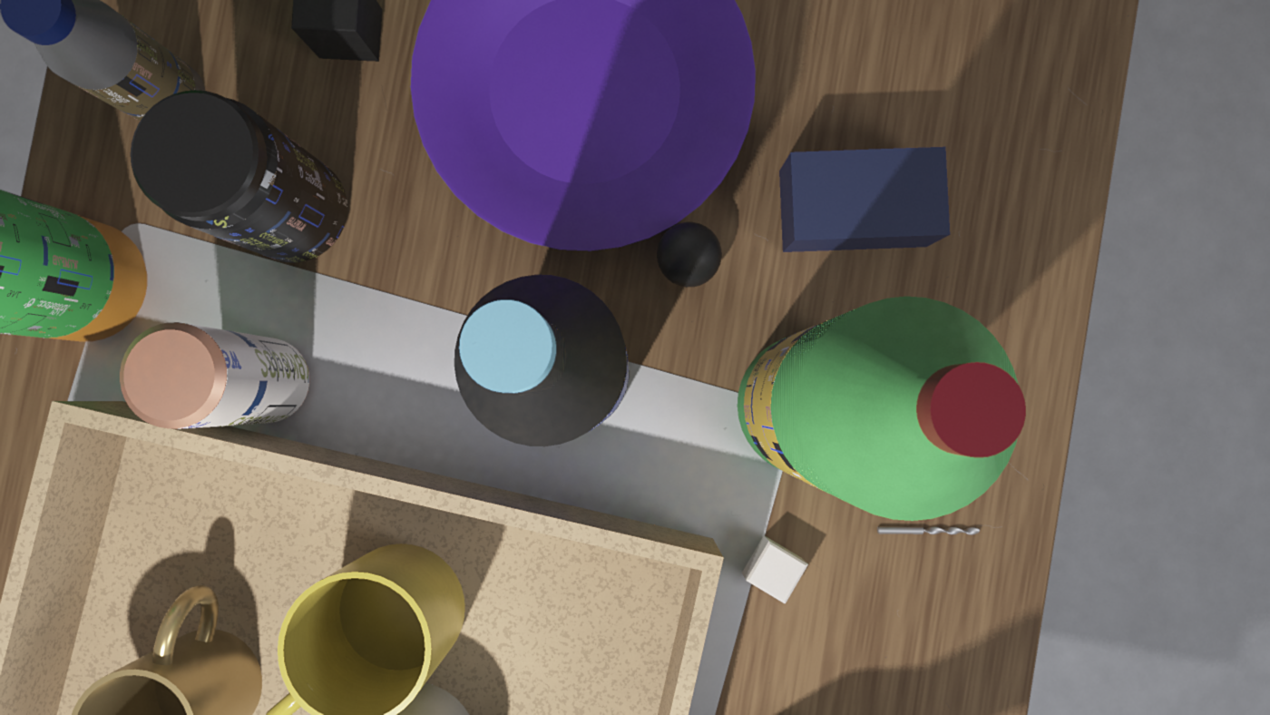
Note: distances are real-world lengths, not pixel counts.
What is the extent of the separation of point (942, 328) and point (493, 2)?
0.390 m

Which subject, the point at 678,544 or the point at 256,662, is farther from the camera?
the point at 256,662

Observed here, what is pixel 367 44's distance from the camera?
60.4cm

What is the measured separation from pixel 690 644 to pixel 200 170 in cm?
35.0

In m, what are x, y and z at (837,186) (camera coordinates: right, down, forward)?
(0.119, -0.100, 0.581)

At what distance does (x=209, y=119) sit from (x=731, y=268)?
0.310m

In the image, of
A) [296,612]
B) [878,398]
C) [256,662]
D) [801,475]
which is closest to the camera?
[878,398]

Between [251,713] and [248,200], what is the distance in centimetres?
32.0

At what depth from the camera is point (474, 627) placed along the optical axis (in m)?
0.613

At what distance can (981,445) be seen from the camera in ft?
1.018

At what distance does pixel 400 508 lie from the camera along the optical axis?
616 millimetres

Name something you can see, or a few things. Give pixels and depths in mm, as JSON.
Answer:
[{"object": "plate", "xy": [582, 112], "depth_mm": 626}]

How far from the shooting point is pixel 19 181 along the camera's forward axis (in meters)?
1.575

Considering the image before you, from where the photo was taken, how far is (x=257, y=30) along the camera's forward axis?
0.633 m

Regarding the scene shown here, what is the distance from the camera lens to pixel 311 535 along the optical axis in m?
0.615

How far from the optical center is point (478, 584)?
61.4 centimetres

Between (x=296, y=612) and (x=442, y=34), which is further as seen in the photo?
(x=442, y=34)

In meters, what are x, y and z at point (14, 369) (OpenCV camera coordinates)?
(-0.390, 0.008, 0.624)
